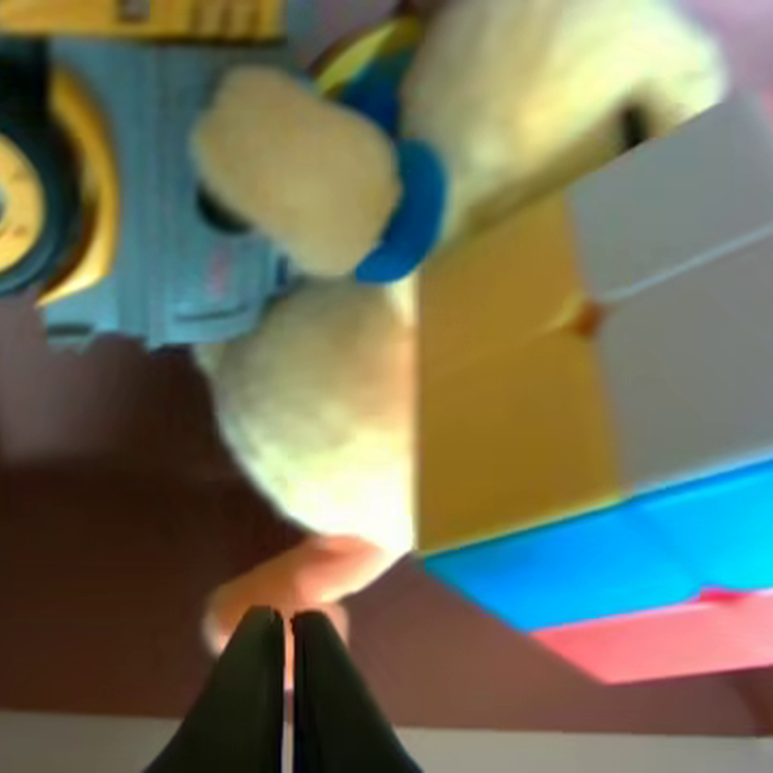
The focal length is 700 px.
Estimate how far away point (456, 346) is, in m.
0.094
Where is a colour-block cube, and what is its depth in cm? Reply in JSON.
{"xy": [696, 503], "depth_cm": 6.5}
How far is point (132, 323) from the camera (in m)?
0.124
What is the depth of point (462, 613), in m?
0.174
